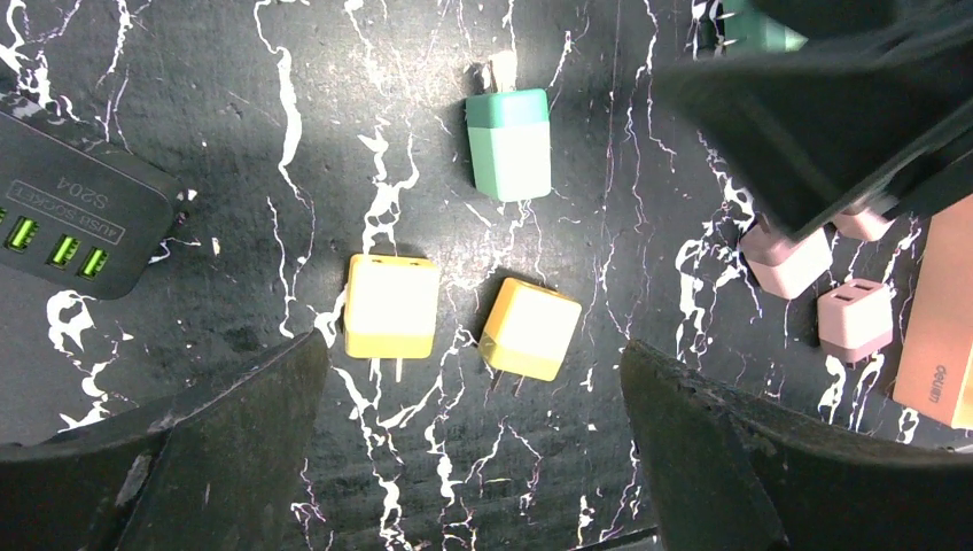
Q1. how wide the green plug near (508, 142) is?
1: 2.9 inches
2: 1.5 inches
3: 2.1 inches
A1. 2

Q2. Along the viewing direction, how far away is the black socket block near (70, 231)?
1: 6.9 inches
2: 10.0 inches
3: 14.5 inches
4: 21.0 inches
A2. 1

